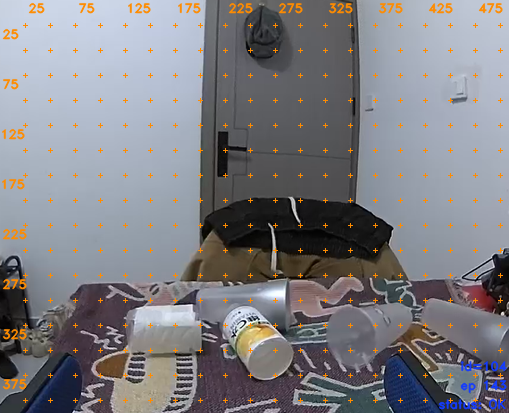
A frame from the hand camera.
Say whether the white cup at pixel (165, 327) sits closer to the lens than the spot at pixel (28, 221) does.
Yes

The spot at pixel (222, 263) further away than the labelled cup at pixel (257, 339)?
Yes

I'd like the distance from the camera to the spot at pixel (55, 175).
~1685 millimeters

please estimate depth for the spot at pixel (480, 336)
~443 millimeters

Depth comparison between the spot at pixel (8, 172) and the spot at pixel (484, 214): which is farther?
The spot at pixel (8, 172)

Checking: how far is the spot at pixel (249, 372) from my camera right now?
~444 millimeters

